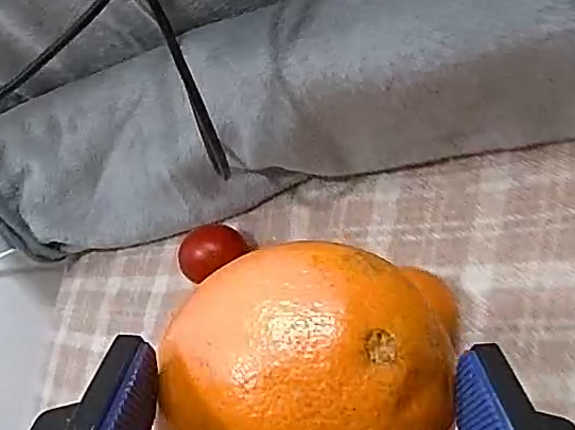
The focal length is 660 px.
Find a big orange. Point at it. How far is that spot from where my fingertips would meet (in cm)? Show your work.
Where the fingertips would meet: pixel (302, 369), depth ≈ 12.9 cm
Big orange: pixel (302, 363), depth ≈ 10.8 cm
Ahead = object depth - fingertip depth = 10.8 - 12.9 = -2.1 cm
Right of the fingertips ≈ 0.0 cm
Down from the fingertips ≈ -0.7 cm
Straight-line distance = √(ahead² + right² + down²) = √((-2.1)² + 0.0² + (-0.7)²) = 2.2 cm
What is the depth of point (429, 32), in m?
0.20
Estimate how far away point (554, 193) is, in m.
0.22
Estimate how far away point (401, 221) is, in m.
0.26
